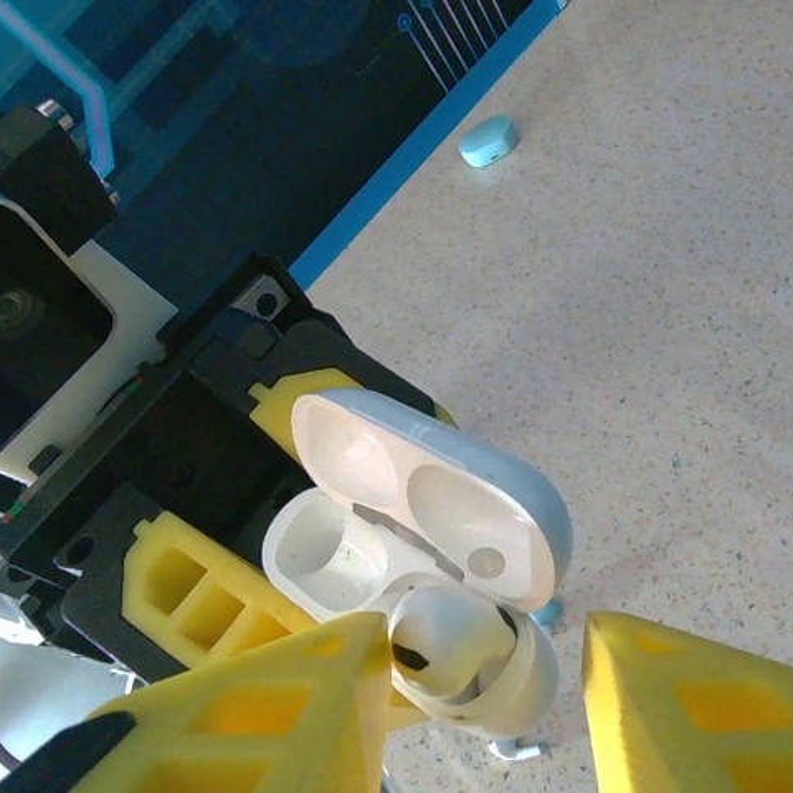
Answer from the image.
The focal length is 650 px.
(1) Does this frame include the charging case? Write 1 for yes and 0 for no.
Solution: 1
